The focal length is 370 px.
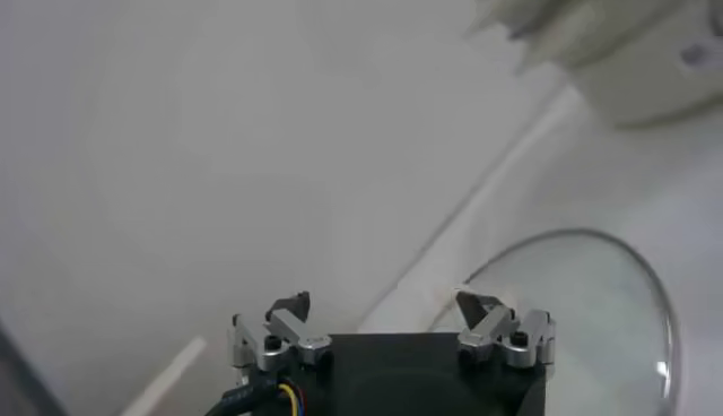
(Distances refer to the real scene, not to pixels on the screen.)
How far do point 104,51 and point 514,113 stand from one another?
681mm

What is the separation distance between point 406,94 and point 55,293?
685 mm

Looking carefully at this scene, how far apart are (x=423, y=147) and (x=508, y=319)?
49.1 centimetres

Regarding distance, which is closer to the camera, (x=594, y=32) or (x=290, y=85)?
(x=594, y=32)

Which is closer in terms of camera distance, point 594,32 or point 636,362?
point 636,362

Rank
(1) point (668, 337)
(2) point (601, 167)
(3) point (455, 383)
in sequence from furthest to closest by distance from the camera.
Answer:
(2) point (601, 167) → (1) point (668, 337) → (3) point (455, 383)

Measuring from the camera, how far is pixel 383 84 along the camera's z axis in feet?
2.037

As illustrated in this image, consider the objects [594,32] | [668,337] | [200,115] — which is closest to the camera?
[668,337]

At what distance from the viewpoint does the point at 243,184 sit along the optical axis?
2.064ft

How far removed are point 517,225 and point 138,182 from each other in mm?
587

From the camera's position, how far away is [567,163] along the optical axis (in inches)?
17.00

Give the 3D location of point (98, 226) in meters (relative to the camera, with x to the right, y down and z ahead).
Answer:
(-0.442, 0.021, 0.621)

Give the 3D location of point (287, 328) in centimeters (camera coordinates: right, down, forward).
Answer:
(-3.4, 5.2, 17.0)

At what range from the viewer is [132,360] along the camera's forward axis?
2.159 feet

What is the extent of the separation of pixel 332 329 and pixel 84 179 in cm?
48.9

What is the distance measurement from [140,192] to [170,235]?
0.085 meters

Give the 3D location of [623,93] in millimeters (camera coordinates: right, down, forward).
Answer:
(232, -107, 328)

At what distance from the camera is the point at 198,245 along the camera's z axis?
0.638m

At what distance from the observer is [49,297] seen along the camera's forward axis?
63.0cm

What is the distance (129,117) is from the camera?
1.983 feet

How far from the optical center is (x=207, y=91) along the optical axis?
609mm

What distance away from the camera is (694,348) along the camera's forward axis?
192 mm

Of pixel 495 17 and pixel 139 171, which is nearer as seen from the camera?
pixel 495 17
